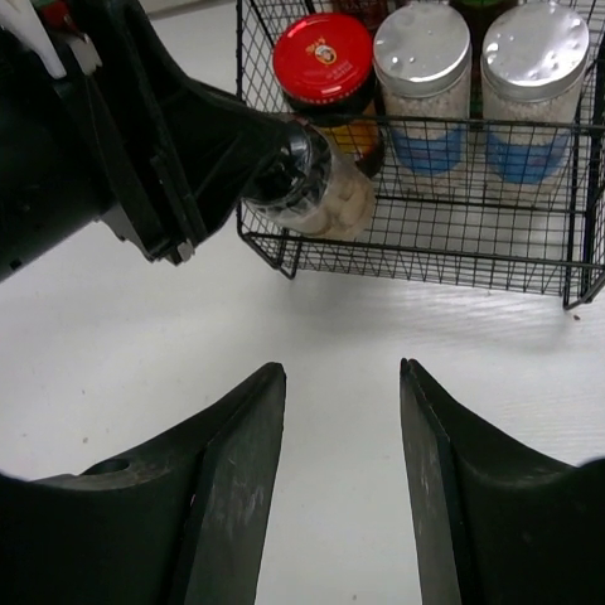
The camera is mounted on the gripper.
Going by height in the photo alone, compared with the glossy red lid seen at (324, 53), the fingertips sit lower.
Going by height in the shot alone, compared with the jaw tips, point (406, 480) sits lower.
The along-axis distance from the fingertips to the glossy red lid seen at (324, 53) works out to 10 in.
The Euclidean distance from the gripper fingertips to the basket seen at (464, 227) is 13 in.
